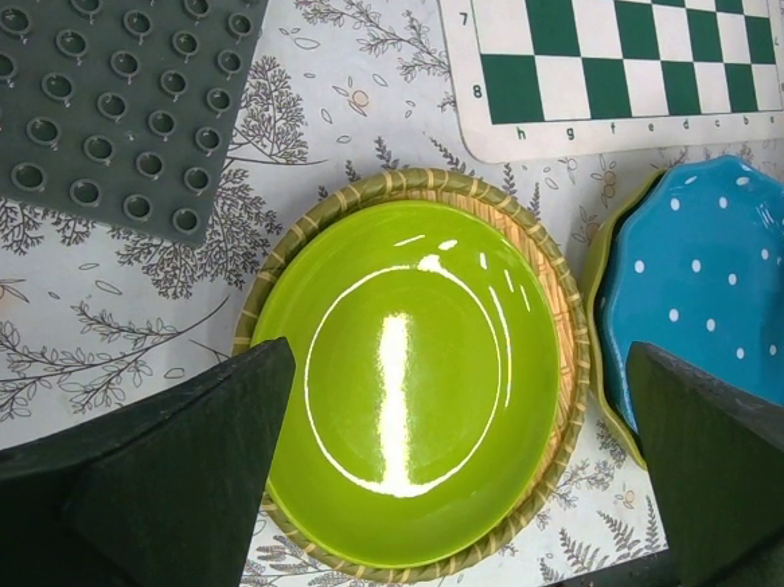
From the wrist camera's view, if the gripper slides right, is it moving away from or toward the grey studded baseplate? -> away from
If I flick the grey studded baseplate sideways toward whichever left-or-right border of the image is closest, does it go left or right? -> left
